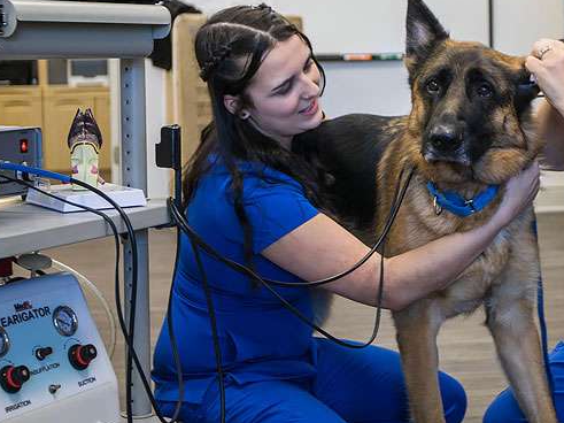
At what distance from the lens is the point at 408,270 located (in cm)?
178

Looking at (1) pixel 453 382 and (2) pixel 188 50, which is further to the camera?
(2) pixel 188 50

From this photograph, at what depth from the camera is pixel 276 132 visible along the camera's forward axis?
1.82 m

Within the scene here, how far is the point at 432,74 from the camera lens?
6.18ft

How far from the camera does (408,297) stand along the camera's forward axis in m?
1.82

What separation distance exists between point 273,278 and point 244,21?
0.45 metres

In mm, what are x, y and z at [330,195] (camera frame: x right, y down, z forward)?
(95, -31, 2125)

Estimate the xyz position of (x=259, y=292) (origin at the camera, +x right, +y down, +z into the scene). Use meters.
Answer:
(-0.04, 0.14, 1.89)

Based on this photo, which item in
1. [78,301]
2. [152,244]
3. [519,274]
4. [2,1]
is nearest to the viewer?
[2,1]

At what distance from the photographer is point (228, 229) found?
178 centimetres

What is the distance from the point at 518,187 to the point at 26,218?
834mm

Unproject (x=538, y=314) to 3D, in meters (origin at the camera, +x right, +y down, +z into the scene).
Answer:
(0.49, 0.20, 2.06)

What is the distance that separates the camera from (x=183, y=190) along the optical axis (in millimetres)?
1872

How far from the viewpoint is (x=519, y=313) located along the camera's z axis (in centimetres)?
202

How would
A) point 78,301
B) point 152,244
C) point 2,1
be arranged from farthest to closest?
point 152,244, point 78,301, point 2,1

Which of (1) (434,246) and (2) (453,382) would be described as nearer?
(1) (434,246)

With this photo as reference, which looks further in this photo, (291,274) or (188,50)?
(188,50)

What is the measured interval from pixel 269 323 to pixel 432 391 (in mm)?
326

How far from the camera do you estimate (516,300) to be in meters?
2.01

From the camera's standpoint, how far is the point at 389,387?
219 cm

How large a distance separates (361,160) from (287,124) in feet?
1.64

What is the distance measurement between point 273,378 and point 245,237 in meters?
0.31

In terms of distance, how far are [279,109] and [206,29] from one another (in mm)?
178
